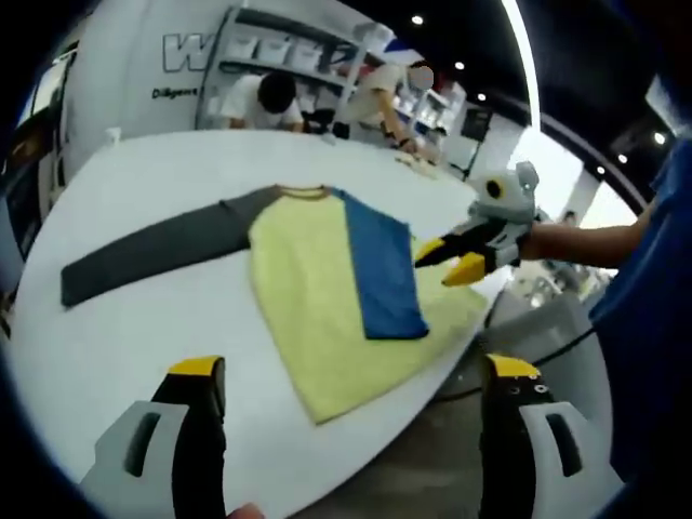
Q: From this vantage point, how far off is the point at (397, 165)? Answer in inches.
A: 47.2 inches
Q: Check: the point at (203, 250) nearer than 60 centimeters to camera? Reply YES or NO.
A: YES
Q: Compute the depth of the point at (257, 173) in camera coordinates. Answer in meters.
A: 0.521 meters
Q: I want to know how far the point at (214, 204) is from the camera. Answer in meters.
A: 0.358 meters
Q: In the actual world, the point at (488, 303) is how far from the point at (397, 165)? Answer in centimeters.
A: 101.1 centimeters
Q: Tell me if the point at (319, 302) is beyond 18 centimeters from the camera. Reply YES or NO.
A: YES
